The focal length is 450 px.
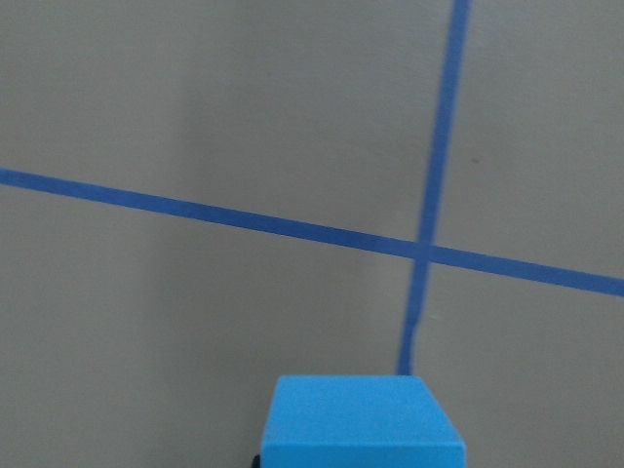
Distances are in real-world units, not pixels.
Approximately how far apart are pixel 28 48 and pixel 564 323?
1.199ft

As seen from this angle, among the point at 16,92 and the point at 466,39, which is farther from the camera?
the point at 16,92

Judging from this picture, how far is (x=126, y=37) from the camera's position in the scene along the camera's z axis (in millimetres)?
269

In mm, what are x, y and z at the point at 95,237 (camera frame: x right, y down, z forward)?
(-137, 3, 284)

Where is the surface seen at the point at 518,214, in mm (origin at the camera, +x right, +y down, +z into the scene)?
(121, -11, 264)

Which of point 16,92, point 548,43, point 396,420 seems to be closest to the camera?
point 396,420

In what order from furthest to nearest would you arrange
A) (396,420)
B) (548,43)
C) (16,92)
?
(16,92), (548,43), (396,420)

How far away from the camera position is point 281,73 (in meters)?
0.265

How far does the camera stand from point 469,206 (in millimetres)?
266

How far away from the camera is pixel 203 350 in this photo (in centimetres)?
28.8

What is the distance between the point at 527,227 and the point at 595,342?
0.082 m

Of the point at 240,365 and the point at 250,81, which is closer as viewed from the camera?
the point at 250,81

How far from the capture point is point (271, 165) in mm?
271

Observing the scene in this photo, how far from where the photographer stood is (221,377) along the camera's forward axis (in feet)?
0.950

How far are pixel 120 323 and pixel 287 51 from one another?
0.653 ft

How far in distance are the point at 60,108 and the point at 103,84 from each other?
1.24 inches

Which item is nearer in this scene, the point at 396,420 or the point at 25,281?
the point at 396,420

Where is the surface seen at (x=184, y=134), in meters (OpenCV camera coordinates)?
(-0.077, -0.060, 0.273)

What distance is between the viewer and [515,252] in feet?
0.876

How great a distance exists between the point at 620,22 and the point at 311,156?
18.7 cm

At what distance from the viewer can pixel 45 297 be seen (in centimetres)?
29.1

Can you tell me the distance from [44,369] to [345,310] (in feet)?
0.666

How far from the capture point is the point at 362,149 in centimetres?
26.6
